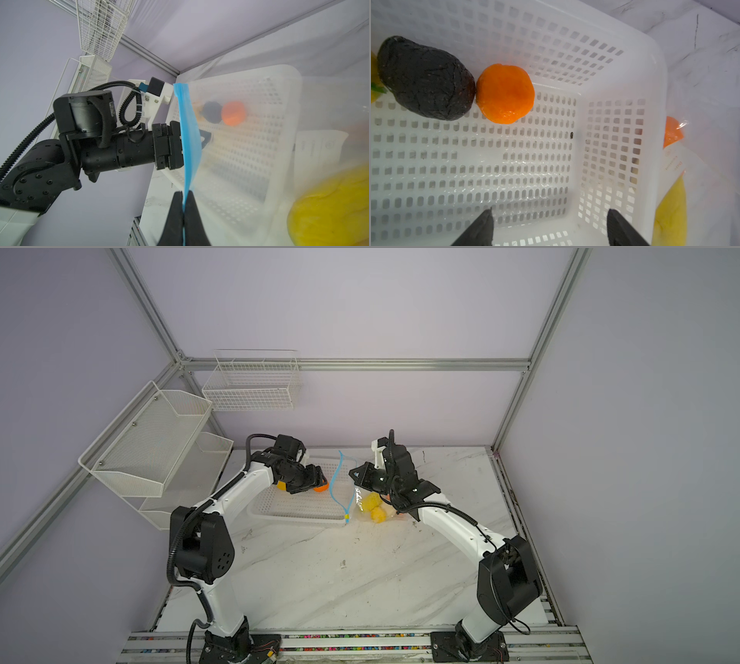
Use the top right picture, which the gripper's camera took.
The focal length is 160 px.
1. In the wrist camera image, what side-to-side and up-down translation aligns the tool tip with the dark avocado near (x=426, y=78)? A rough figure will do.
10cm left, 7cm up
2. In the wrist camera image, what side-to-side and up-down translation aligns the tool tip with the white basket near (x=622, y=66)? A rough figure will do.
8cm right, 7cm up
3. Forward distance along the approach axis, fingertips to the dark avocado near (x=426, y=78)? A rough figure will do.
6cm
